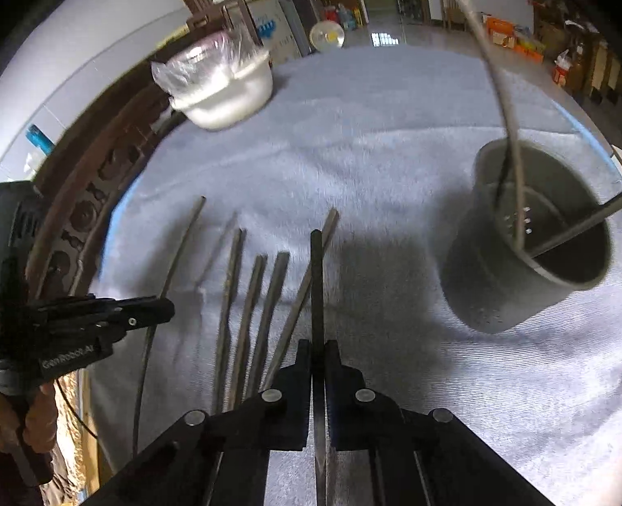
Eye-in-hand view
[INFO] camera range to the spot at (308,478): 11.4 cm
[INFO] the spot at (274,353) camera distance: 16.3 cm
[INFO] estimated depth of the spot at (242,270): 20.5 cm
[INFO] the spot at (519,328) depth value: 12.0 cm
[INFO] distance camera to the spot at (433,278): 15.7 cm
